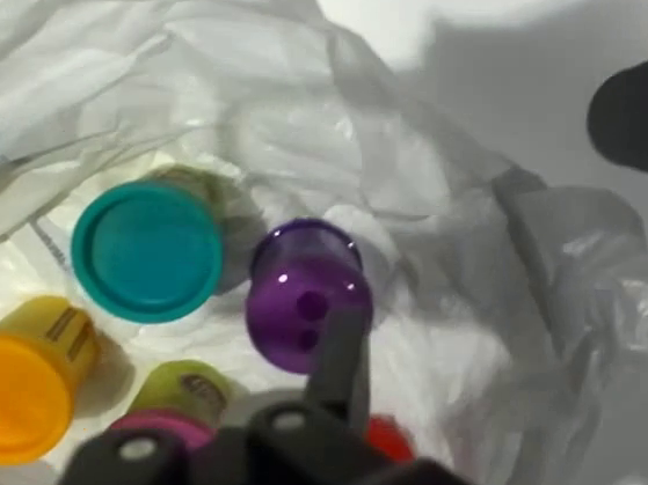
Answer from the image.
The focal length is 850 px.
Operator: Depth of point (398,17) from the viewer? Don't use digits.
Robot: thirteen inches
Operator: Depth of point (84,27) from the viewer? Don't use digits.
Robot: eleven inches
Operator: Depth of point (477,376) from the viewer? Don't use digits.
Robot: fourteen inches
